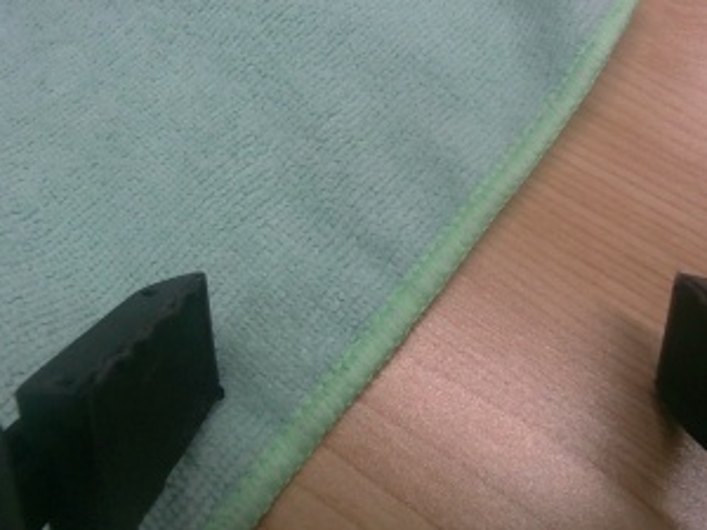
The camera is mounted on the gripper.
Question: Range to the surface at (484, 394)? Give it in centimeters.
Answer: It's roughly 9.7 centimeters from the lens.

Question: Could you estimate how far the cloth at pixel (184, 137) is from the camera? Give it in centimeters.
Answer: Somewhere near 13.0 centimeters.

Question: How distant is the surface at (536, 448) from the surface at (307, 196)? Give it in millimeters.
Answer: I'd say 72 millimeters.

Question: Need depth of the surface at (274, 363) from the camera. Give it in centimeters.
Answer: 10.3 centimeters or so.

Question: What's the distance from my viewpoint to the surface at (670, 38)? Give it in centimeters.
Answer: It's 13.4 centimeters away.

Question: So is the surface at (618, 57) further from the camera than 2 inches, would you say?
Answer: Yes

